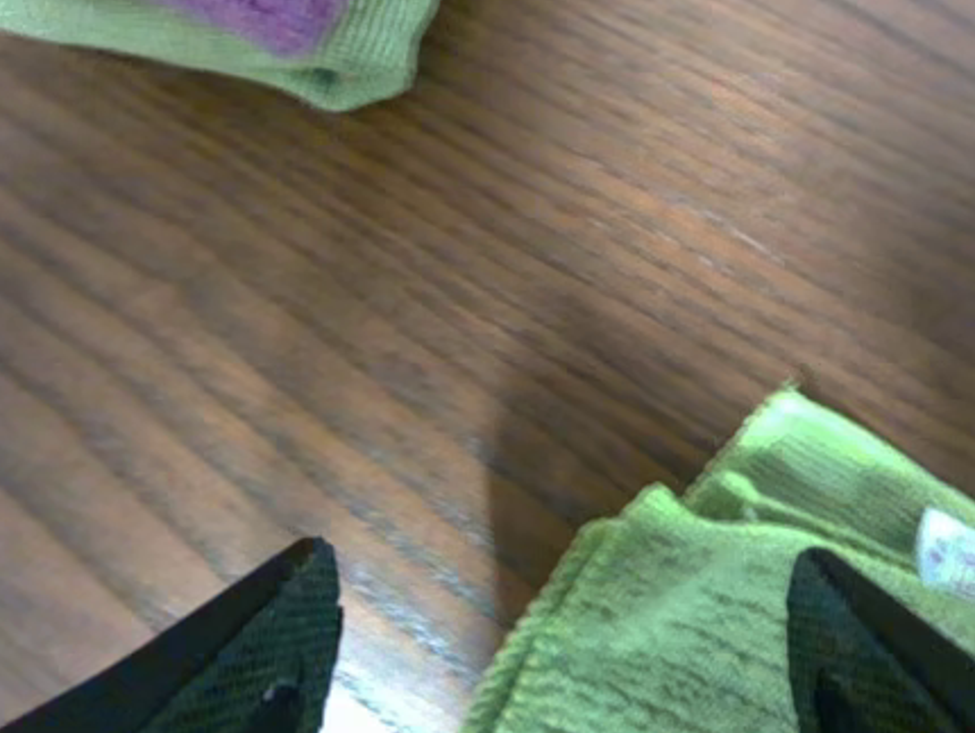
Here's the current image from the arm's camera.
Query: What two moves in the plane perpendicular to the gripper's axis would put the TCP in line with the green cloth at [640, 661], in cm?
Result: 1.3 centimetres to the right, 2.9 centimetres down
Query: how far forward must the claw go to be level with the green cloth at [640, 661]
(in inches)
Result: 0.6 inches
